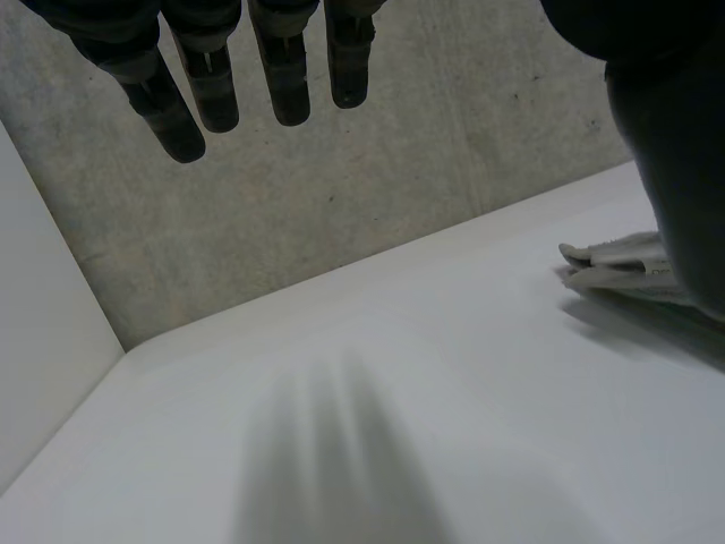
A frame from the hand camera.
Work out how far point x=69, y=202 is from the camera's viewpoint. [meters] 0.593 m
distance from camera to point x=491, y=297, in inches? 15.3 in
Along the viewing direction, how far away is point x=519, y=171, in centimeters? 68.4 cm
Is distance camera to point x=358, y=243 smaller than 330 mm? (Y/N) N
